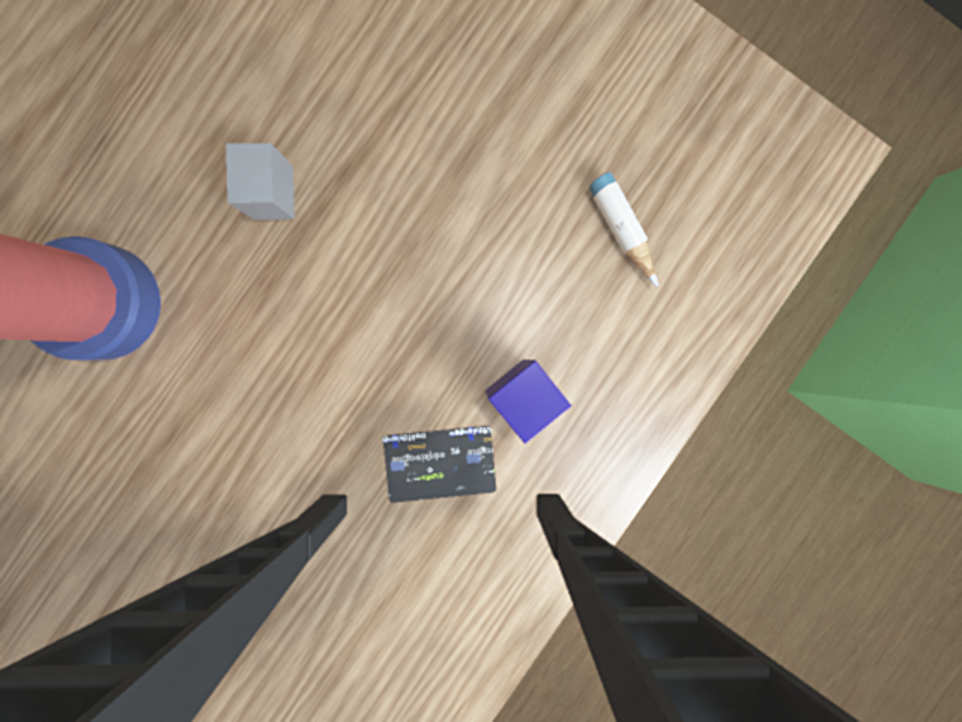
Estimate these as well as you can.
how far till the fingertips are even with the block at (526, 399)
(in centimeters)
10
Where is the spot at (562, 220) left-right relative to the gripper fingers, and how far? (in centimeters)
8 right
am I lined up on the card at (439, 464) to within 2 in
yes
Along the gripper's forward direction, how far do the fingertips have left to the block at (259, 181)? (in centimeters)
13
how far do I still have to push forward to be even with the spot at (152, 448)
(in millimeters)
157
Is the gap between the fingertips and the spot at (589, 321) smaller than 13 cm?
no
